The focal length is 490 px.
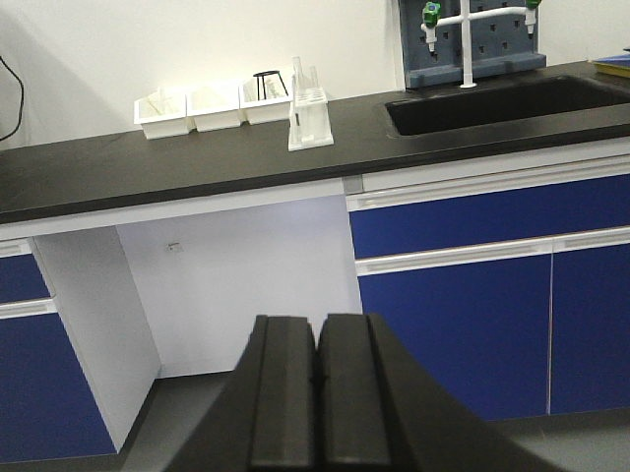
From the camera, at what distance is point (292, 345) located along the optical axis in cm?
9.9

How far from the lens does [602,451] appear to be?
110.7cm

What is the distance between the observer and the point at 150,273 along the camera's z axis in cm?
142.1

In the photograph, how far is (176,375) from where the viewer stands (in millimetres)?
1559

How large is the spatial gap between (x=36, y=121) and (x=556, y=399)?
1764 millimetres

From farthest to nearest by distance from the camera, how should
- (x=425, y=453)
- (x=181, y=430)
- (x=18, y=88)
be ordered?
(x=18, y=88)
(x=181, y=430)
(x=425, y=453)

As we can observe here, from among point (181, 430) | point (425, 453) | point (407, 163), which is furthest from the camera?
point (181, 430)

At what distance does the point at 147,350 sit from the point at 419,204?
979 mm

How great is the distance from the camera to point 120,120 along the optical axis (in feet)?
5.471

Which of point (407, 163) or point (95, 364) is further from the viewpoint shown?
point (95, 364)

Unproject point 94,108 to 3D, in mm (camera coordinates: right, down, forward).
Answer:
(-748, -378, 1657)

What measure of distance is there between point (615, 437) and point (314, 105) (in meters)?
1.025

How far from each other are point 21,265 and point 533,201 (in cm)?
105.1

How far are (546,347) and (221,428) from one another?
1.119 m

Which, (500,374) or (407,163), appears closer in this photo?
(407,163)

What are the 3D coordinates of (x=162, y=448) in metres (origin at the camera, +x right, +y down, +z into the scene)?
(-0.411, 0.617, 1.324)

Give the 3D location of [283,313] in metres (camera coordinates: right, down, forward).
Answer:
(-0.097, 0.277, 1.451)

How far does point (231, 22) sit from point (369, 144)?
783mm

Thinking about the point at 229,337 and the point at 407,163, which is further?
the point at 229,337

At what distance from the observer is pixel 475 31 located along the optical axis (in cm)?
147.8

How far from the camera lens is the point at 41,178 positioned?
1217mm

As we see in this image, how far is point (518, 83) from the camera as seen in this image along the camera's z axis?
136.4cm

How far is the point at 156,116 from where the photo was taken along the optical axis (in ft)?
4.684
